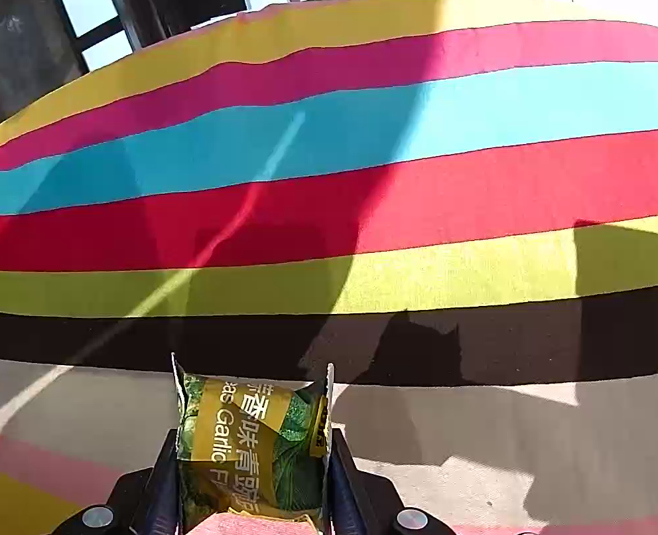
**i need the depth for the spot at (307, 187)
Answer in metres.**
Estimated at 0.274 metres.

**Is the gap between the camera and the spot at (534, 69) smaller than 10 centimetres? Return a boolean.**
False

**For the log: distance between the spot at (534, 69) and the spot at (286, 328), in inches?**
Around 9.8 inches.

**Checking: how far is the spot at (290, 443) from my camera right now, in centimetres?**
Somewhere near 9.7 centimetres.

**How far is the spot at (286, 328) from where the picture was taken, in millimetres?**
Looks like 208 millimetres.

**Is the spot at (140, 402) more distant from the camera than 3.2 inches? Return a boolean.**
True

